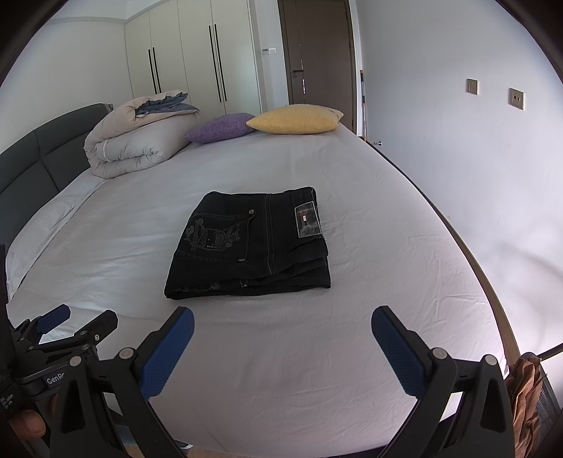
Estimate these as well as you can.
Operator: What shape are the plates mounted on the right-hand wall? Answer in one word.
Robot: Square
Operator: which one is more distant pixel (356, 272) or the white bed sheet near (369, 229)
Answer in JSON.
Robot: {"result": "white bed sheet near (369, 229)"}
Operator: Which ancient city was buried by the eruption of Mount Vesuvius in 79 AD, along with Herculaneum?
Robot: Pompeii
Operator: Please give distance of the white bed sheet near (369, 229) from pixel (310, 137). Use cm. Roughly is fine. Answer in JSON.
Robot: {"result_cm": 67}
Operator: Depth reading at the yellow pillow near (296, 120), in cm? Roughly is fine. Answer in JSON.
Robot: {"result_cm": 87}
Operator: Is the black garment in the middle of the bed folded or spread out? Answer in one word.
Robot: Folded
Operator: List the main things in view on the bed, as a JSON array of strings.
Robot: ["folded black garment", "yellow pillow", "purple pillow", "folded duvet", "white sheet"]
